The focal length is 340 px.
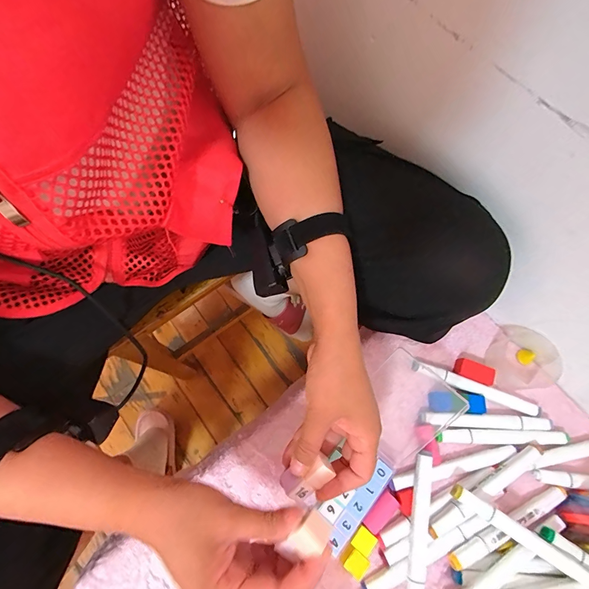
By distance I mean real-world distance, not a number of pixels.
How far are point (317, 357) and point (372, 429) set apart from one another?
7.3cm

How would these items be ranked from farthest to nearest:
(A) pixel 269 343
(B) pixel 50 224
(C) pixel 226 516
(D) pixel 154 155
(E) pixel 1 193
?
(A) pixel 269 343
(D) pixel 154 155
(C) pixel 226 516
(B) pixel 50 224
(E) pixel 1 193

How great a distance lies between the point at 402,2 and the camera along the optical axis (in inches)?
11.83

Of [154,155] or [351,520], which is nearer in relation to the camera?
[154,155]

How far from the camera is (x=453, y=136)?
34.6 centimetres

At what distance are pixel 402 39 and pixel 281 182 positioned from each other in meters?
0.182

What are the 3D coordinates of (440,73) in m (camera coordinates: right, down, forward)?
(0.135, -0.203, 0.311)

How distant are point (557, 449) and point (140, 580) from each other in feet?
1.538

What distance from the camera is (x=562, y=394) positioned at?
1.351ft

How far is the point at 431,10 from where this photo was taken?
28.4 cm

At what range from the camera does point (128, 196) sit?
0.260m

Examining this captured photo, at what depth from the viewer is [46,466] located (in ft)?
0.819

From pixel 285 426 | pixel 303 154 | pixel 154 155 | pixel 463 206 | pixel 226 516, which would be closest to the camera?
pixel 226 516

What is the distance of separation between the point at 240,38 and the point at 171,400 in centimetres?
80.7

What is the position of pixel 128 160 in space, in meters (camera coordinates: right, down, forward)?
(-0.126, -0.103, 0.258)

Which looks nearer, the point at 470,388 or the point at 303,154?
the point at 303,154

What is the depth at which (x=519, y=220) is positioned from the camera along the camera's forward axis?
340 millimetres

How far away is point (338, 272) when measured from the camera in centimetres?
28.8

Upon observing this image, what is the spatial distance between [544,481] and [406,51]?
1.571ft

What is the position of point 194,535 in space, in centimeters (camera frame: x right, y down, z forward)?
(-6.9, 16.7, 23.4)

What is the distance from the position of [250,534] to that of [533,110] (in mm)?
387

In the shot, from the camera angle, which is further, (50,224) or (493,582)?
(493,582)

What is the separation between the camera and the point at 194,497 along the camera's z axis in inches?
9.84
